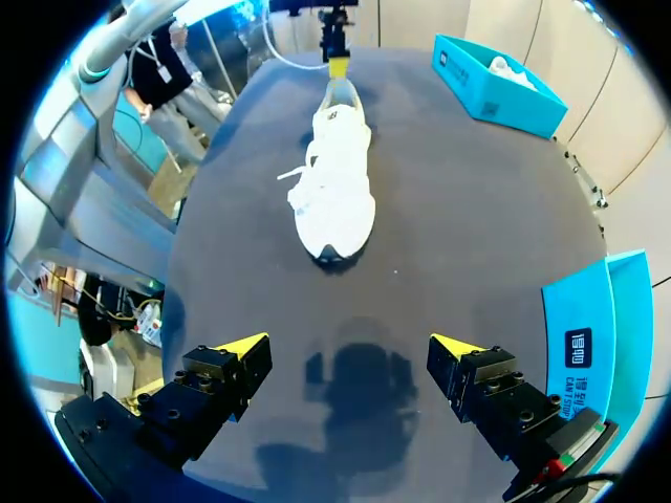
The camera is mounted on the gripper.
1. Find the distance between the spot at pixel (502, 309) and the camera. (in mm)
253 mm.
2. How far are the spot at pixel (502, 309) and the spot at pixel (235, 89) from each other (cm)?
Roughly 268.9 cm.
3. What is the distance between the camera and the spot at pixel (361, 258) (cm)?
Maybe 29.2 cm.
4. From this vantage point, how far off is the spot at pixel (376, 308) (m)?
0.269 m, roughly.
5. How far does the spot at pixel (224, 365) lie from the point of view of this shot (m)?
I'd estimate 0.064 m.
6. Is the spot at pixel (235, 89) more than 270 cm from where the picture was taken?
no
